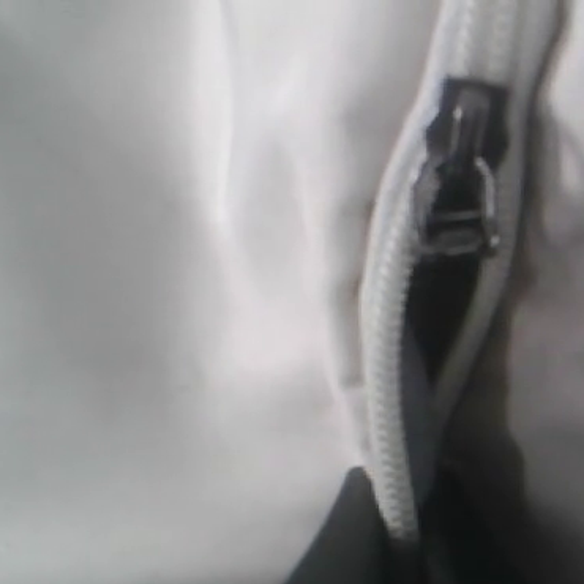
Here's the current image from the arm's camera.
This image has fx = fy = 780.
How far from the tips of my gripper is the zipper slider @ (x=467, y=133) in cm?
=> 6.3 centimetres
